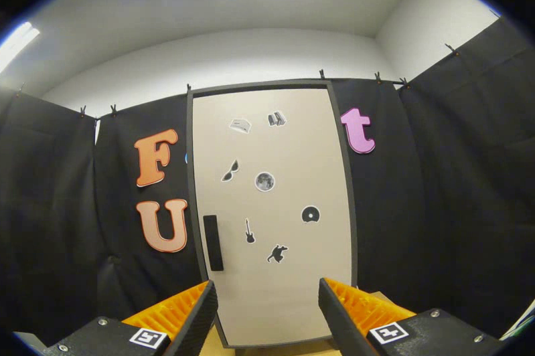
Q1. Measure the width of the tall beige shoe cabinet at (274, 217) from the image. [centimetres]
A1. 34.9 cm

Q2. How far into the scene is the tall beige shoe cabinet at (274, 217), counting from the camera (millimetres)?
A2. 473 mm

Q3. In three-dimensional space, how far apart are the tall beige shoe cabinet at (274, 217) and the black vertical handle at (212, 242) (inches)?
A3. 5.8 in

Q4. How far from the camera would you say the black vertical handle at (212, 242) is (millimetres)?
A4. 446 mm

